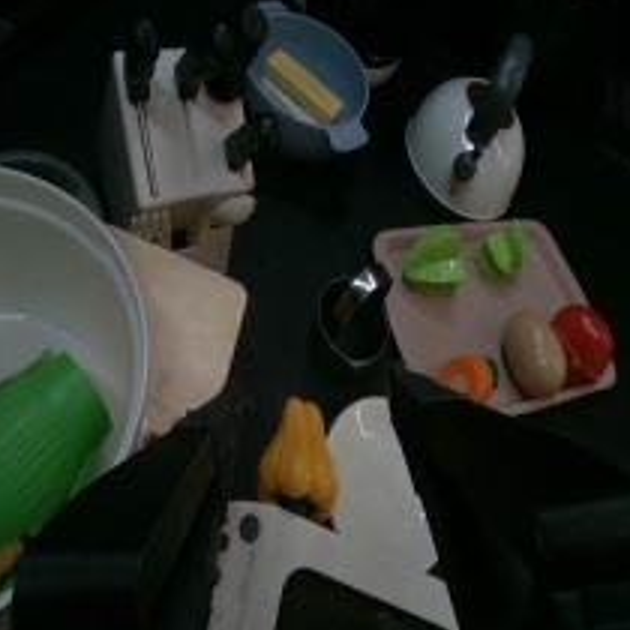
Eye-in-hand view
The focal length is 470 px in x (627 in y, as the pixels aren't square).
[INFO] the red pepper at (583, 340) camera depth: 407mm
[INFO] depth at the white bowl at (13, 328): 263mm
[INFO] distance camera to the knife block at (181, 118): 300mm
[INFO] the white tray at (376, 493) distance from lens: 333mm
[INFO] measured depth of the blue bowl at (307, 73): 448mm
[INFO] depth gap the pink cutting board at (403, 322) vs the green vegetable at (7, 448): 210mm
